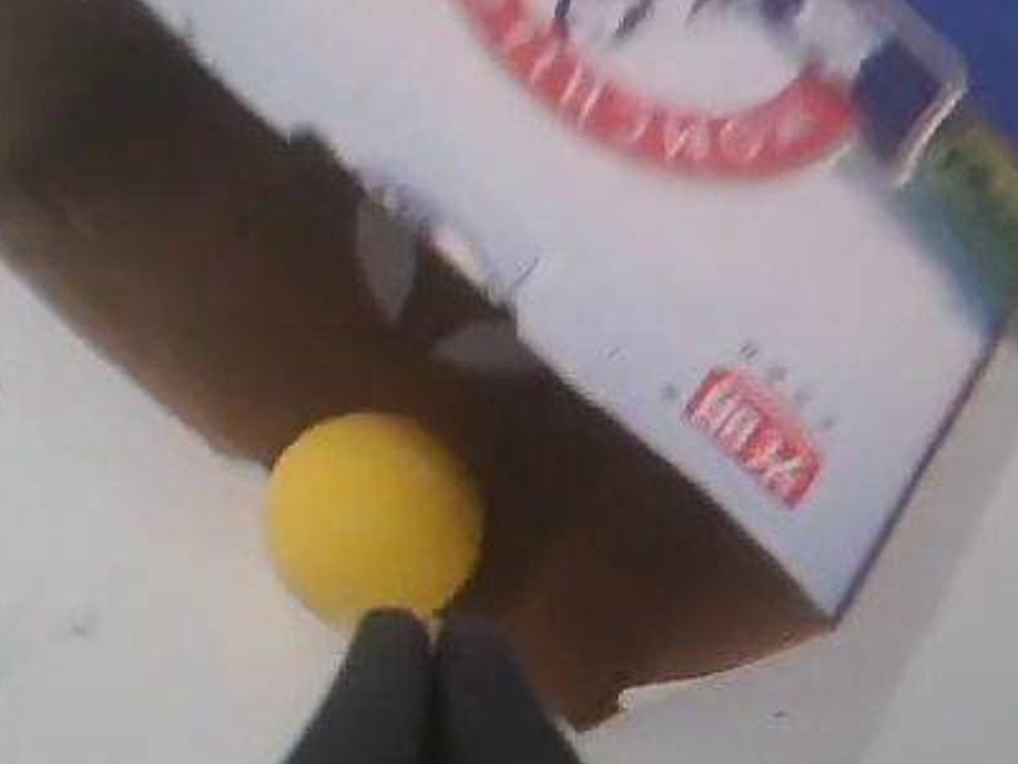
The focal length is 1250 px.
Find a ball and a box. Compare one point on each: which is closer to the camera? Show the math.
Ball: at (370, 518), depth ≈ 31.7 cm
Box: at (647, 182), depth ≈ 28.0 cm
Compare the depths: 28.0 < 31.7
Closer: box
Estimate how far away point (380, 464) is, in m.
0.322
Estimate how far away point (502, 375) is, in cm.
41.5
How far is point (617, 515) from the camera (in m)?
0.407
